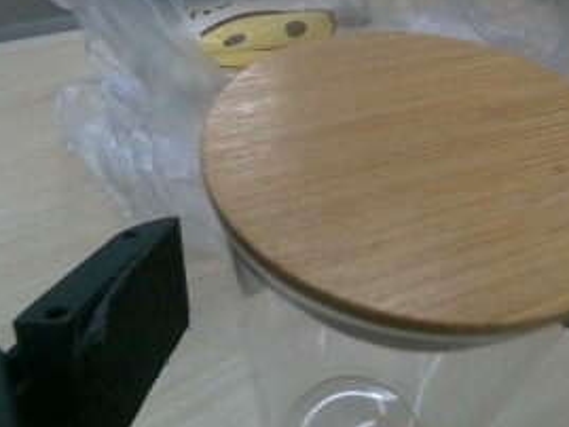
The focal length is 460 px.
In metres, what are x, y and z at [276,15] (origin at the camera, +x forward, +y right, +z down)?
(0.377, -0.006, -0.163)

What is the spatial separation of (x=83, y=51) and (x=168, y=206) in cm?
24.2

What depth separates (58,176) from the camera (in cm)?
30.1

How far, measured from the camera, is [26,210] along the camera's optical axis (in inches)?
11.06

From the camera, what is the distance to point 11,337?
225mm

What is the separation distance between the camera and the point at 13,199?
0.288 meters

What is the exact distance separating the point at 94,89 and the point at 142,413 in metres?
0.210

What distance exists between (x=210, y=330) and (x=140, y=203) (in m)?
0.082

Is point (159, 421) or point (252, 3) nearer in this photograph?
point (159, 421)

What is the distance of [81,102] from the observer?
30.0 cm

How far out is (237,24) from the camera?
370mm

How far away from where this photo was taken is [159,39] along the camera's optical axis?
17.8cm

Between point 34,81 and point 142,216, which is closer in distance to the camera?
point 142,216

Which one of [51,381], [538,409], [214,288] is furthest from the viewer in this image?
[214,288]

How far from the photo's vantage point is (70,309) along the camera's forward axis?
65mm

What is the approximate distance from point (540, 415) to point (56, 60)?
431 millimetres

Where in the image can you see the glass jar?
(358, 400)

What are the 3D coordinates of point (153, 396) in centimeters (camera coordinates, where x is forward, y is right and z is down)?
(20.3, -5.5, 7.8)
